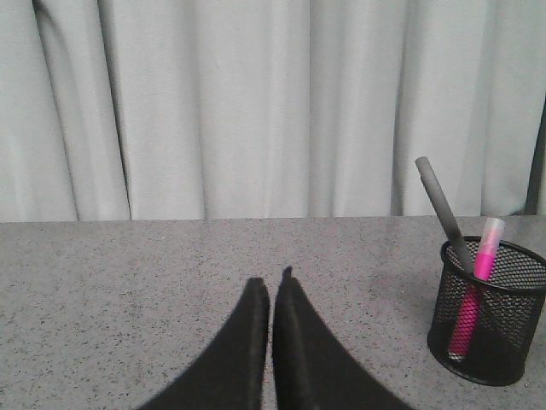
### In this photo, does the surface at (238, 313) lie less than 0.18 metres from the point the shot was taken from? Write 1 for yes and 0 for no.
1

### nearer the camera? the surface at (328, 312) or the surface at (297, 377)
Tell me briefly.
Should be the surface at (297, 377).

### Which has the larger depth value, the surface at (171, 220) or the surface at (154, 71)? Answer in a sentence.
The surface at (171, 220) is further away.

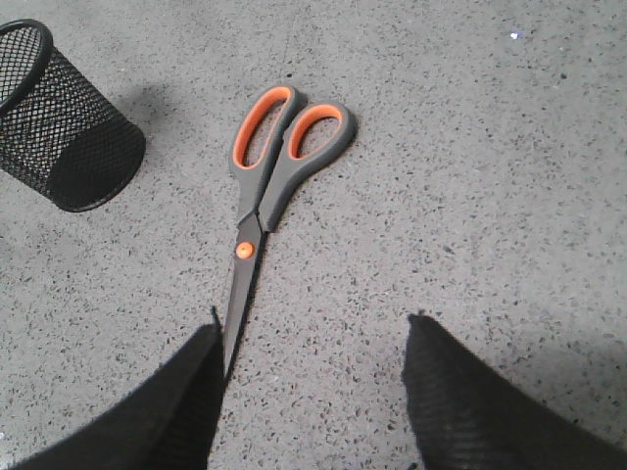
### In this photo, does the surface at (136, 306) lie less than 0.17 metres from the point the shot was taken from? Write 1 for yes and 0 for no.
0

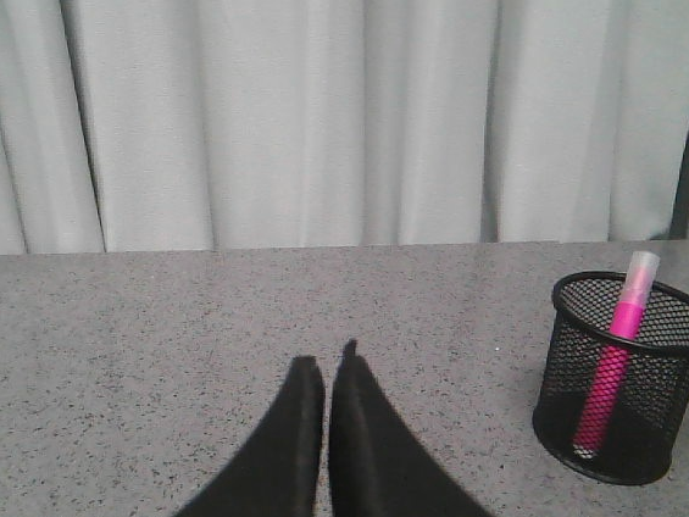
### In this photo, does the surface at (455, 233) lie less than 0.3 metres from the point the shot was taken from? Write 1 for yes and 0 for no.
0

